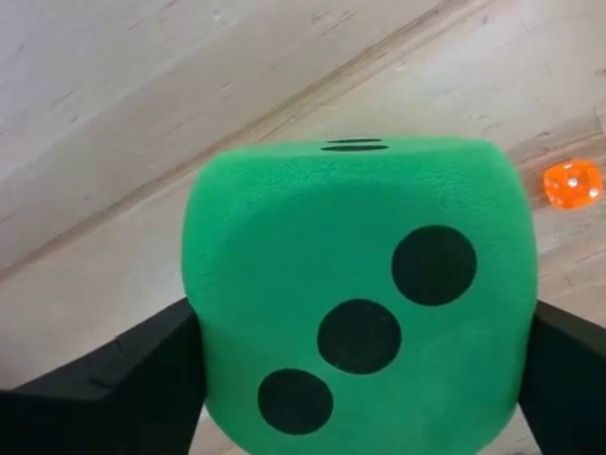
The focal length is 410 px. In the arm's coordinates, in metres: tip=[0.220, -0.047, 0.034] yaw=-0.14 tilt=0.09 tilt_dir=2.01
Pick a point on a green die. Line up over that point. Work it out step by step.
Green die: pixel (359, 297)
Where the gripper would land: (359, 302)
Offset right in the picture ≈ -0.001 m
Offset up in the picture ≈ 0.012 m
Picture right, in the arm's axes = (cos(yaw), sin(yaw)) = (cos(-0.14), sin(-0.14)) = (0.990, -0.140)
Picture up, in the arm's axes = (-sin(yaw), cos(yaw)) = (0.140, 0.990)
Move = offset right × picture right + offset up × picture up = -0.001 × (0.990, -0.140) + 0.012 × (0.140, 0.990) = (0.001, 0.012) m
New position = tip + move = (0.220, -0.047) + (0.001, 0.012) = (0.221, -0.035) m
Length of the move = √(0.001² + 0.012²) = 0.012 m
Lined up before moving (within 0.02 m)? 0.012 < 0.02, so yes
